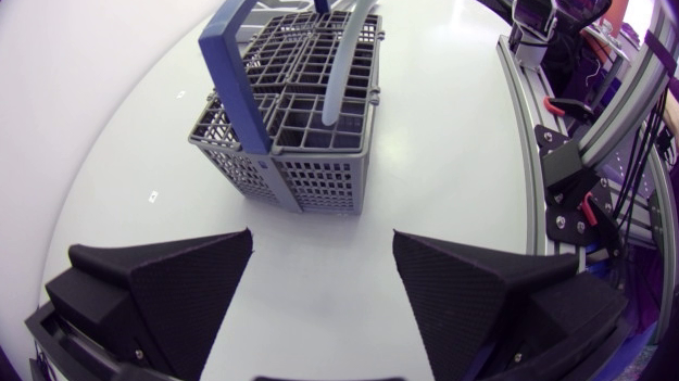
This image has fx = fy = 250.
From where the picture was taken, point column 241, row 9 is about 9.3 cm away.
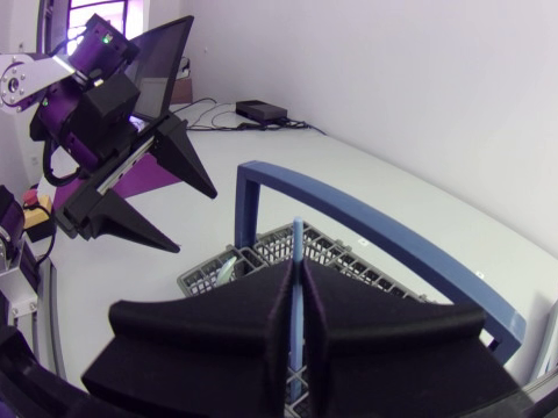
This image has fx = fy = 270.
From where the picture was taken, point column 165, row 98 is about 73.5 cm away.
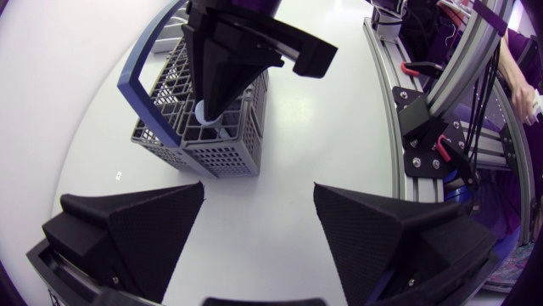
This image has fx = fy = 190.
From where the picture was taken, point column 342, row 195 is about 7.3 cm away.
